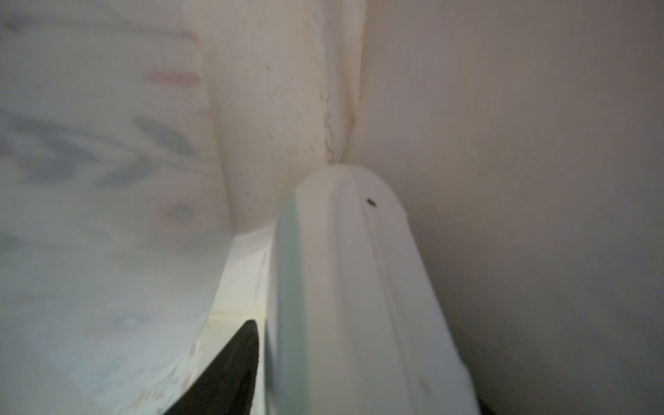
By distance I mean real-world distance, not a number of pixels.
Euclidean the spot at <176, 56>–the spot at <225, 26> = 1.5 centimeters
depth of the spot at <210, 396> = 6.0 centimeters
depth at the spot at <197, 72> = 6.8 centimeters
the spot at <225, 26> distance from viewpoint = 6.5 centimeters
